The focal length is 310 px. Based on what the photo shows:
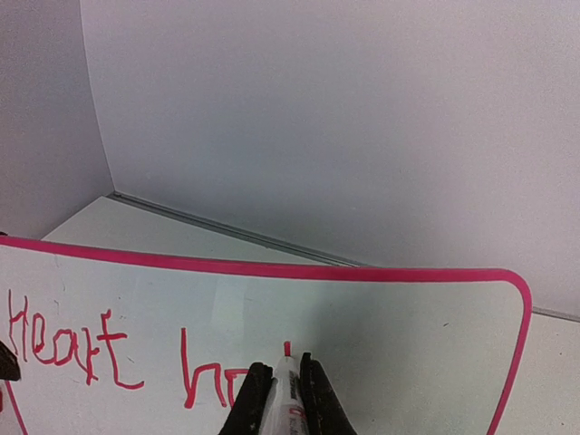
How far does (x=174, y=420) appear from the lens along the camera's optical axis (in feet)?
0.47

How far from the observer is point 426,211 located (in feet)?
1.47

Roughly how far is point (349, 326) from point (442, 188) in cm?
36.2

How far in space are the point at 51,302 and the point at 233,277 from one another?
0.12m

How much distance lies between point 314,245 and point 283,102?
0.861 ft

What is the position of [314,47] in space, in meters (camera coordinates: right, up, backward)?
(0.043, 0.234, -0.386)

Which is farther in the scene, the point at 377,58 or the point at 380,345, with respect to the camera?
the point at 377,58

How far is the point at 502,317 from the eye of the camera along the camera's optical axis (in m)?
0.13

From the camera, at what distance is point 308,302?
5.19 inches

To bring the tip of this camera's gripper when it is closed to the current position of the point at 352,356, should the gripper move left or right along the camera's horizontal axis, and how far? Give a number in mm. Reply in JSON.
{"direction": "right", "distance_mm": 30}

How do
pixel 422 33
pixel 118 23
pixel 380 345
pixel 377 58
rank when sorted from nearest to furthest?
pixel 380 345 < pixel 422 33 < pixel 377 58 < pixel 118 23

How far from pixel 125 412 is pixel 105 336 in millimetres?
52

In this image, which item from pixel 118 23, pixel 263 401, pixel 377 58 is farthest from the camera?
pixel 118 23

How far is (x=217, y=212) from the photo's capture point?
0.64 m

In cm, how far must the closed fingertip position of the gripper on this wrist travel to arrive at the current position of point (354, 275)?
5.3

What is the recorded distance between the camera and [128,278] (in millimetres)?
137

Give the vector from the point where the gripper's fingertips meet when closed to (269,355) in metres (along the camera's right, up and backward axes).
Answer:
(-0.008, -0.012, -0.041)

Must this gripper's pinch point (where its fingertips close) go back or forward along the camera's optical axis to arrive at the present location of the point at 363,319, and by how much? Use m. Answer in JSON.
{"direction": "forward", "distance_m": 0.037}

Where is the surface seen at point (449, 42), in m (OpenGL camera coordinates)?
(0.206, 0.218, -0.308)

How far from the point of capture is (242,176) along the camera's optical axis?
21.98 inches

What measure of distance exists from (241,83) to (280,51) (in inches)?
3.41

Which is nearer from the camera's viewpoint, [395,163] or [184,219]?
[395,163]

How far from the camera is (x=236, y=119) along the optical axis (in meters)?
0.50

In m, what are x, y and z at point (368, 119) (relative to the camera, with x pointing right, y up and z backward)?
(0.119, 0.138, -0.411)

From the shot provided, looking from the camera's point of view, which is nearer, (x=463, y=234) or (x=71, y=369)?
(x=71, y=369)

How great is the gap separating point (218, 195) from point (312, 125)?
0.818 ft

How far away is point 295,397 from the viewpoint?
3.00 inches
